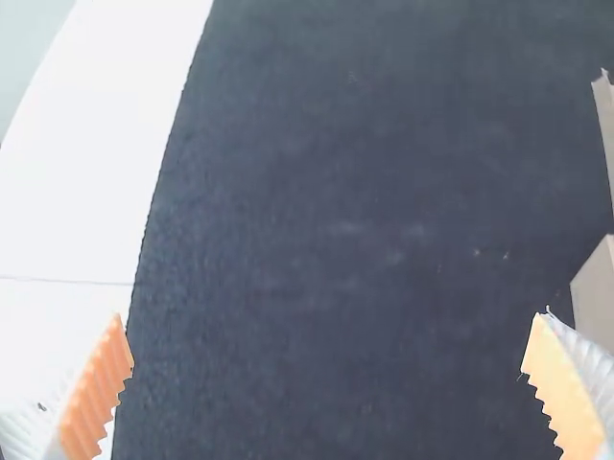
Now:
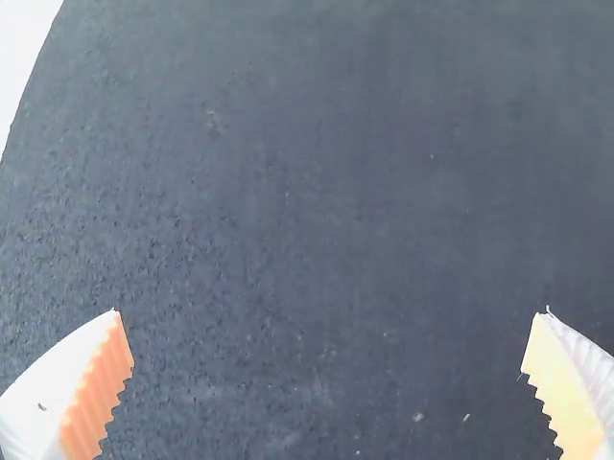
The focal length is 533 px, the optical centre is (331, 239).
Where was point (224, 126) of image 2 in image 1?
[359, 81]
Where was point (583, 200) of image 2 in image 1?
[587, 147]
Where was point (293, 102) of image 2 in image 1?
[404, 71]
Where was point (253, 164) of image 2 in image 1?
[379, 105]
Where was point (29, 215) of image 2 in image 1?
[215, 123]
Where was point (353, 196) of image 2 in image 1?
[441, 128]
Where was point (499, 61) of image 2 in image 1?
[538, 58]
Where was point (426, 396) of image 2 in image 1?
[482, 242]
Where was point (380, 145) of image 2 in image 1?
[459, 101]
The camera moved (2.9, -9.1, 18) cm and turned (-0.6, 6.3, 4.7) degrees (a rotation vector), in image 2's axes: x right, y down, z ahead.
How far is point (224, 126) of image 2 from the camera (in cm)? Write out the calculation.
Same point in image 1: (359, 81)
Lens distortion: too large to triangulate
Depth ≈ 34.0 cm
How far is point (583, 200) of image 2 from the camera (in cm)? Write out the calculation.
Same point in image 1: (587, 147)
Lens distortion: too large to triangulate
Depth ≈ 31.8 cm
